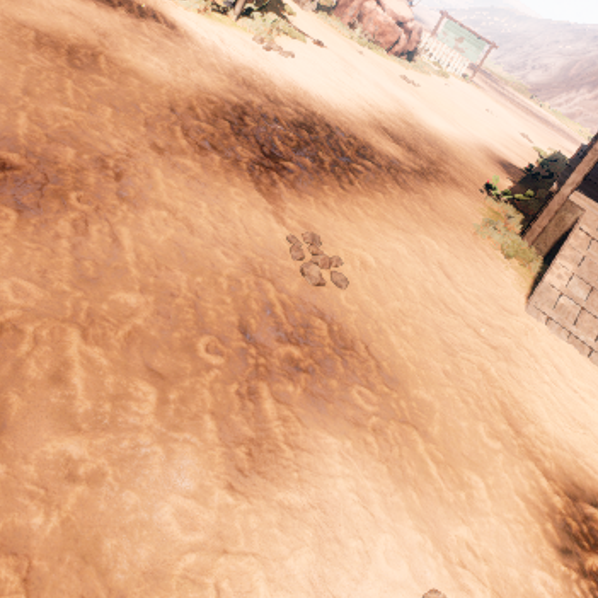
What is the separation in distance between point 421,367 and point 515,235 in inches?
163

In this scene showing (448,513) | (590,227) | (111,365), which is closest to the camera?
(111,365)

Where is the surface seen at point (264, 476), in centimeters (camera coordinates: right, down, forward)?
(-14, 81, 275)

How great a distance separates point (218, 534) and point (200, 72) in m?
5.98

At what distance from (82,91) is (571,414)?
5109mm

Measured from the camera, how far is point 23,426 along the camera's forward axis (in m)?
2.45

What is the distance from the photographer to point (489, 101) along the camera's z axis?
2401cm

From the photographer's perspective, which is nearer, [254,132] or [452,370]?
[452,370]

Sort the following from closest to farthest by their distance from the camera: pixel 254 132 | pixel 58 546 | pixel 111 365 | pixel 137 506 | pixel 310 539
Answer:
pixel 58 546 → pixel 137 506 → pixel 310 539 → pixel 111 365 → pixel 254 132

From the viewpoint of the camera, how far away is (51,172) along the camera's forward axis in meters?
3.84

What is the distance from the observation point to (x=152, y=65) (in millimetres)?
6282

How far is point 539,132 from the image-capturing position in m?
24.1

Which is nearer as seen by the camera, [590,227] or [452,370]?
[452,370]

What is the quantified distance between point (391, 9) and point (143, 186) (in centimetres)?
1701

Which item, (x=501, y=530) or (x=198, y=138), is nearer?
(x=501, y=530)

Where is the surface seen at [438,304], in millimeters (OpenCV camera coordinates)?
(1309, 31, 4966)

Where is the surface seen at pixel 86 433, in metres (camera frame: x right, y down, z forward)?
(-0.87, 0.54, 2.53)

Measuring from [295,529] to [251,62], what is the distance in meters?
7.64

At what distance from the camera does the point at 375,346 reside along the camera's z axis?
3986 millimetres

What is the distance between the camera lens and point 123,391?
2770 millimetres

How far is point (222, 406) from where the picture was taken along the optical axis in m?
2.96

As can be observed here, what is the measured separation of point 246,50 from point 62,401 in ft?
26.0

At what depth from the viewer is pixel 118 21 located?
6.96 meters
